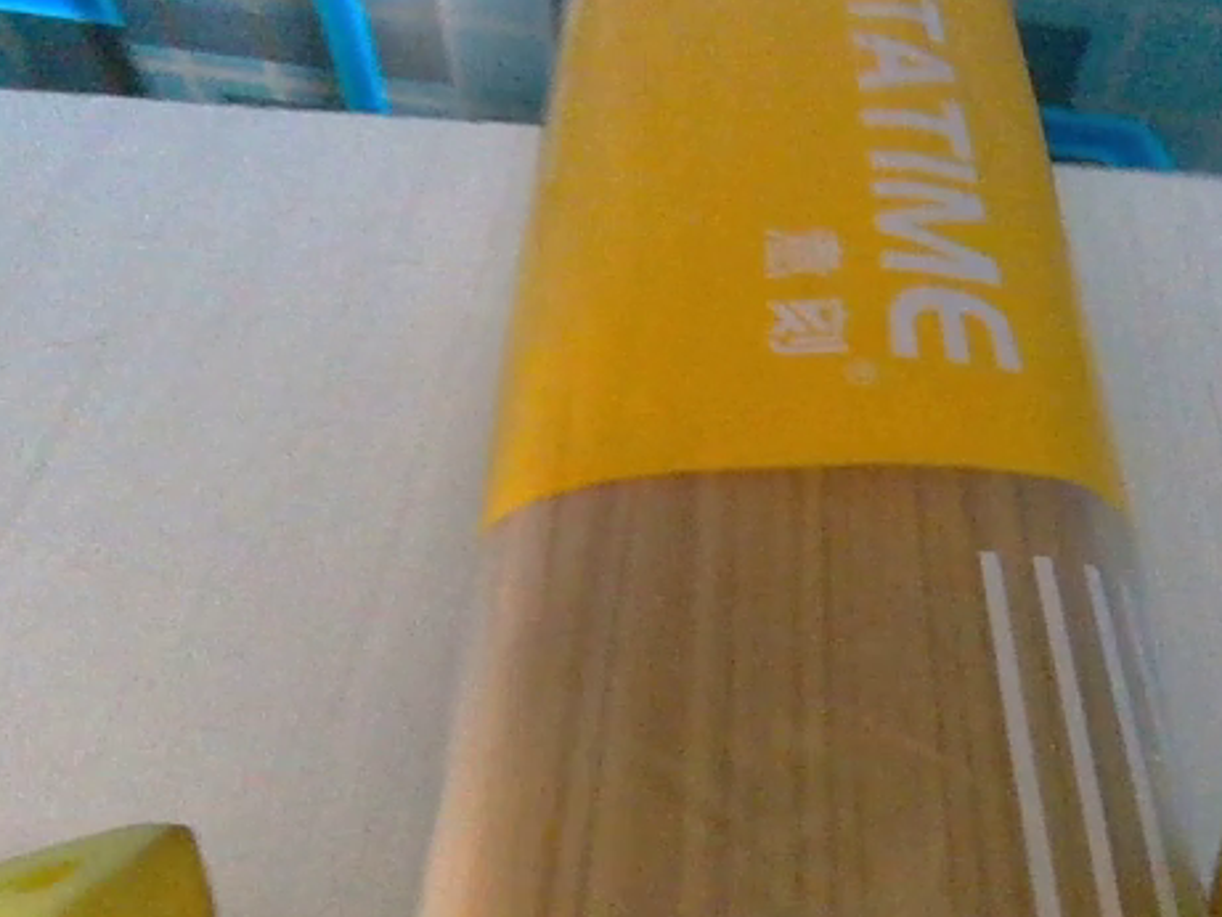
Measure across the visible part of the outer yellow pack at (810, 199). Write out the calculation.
Actual size ~ 7.6 cm
Edge pixels: (539, 206), (1053, 193)
Apparent size = sqrt((1053 - 539)**2 + (206 - 193)**2) = 514 px
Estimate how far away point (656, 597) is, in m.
0.106
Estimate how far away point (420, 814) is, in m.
0.122
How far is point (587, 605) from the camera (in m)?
0.108
